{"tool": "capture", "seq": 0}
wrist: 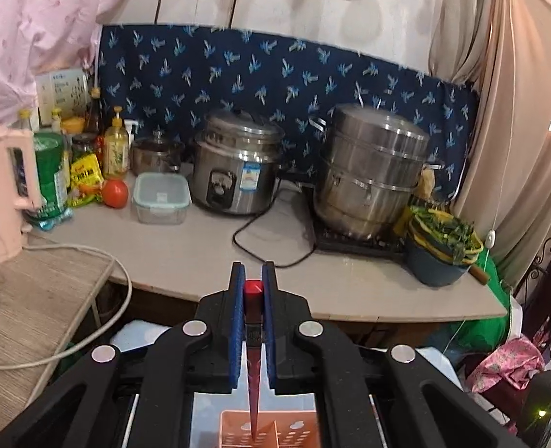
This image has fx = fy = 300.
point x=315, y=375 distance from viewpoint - 69 mm
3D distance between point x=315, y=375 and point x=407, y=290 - 732 mm
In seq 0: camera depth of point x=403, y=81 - 900 mm
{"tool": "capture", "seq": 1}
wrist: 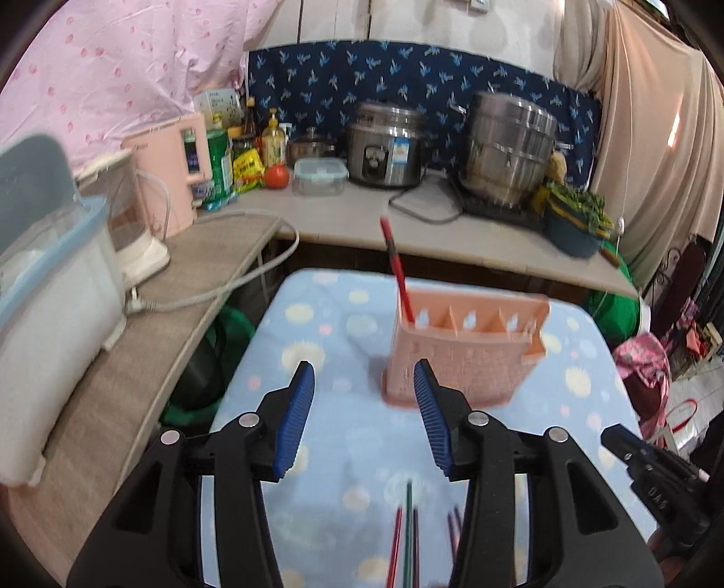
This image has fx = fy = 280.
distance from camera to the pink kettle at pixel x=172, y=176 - 429 mm
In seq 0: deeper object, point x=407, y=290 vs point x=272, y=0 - Point x=272, y=0
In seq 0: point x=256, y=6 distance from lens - 851 mm
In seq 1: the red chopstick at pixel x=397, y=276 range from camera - 275 mm
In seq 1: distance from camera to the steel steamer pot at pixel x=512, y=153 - 578 mm
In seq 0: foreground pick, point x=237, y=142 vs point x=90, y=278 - Point x=90, y=278
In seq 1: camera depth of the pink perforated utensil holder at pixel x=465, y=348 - 248 mm
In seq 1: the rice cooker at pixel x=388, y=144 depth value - 696 mm
